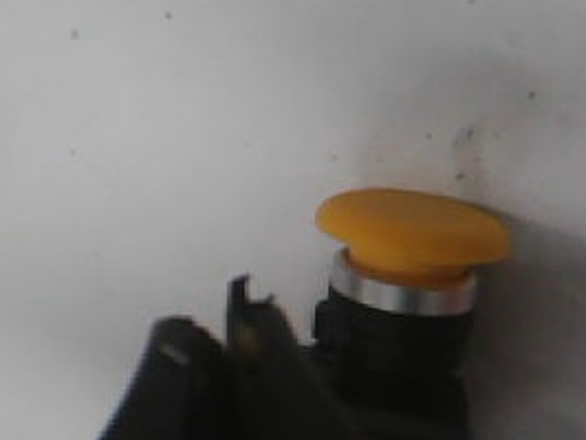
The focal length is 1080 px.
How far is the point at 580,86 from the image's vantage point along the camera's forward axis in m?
0.229

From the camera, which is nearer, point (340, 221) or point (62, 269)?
point (340, 221)

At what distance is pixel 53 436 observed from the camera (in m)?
0.254

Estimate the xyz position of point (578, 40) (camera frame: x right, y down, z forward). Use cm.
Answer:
(5.9, -3.7, 22.7)

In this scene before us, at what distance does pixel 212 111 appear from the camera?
238mm

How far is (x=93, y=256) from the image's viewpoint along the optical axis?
246 mm

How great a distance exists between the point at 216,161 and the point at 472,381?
2.84 inches

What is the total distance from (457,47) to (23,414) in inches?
5.07

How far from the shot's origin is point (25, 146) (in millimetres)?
243

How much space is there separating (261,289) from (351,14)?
6.4 centimetres

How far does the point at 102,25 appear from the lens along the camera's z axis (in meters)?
0.237

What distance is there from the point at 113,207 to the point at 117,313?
0.024 metres

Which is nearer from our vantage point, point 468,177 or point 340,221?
point 340,221

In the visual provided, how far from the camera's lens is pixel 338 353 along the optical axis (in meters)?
0.219

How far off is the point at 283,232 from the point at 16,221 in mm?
61

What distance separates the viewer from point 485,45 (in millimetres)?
229

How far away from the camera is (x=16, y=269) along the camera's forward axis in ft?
0.815

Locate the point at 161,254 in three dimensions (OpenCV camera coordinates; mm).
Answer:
(-29, 8, 244)

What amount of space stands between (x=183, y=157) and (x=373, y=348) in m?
0.061

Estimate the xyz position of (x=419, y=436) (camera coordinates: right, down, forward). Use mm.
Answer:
(24, 41, 215)
